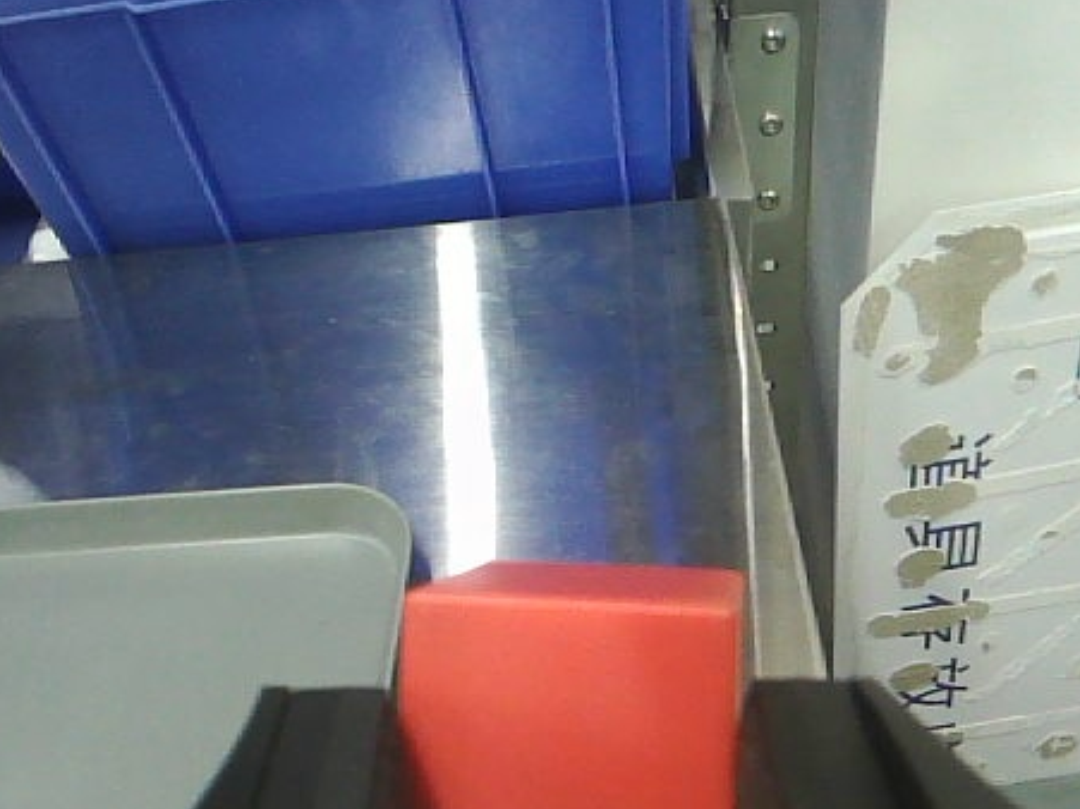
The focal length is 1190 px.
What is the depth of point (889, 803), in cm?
9.4
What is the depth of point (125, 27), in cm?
53.7
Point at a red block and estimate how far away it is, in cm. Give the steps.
Position in the image: (563, 688)
Edge pixels: (408, 752), (733, 763)
Size in pixels = √((733 - 408)² + (763 - 752)²) = 325 px
True size ≈ 3.0 cm
Distance from the camera = focal length × true size / size in pixels = 1190 × 3.0 / 325 = 11.0 cm
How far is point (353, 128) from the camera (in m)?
0.574
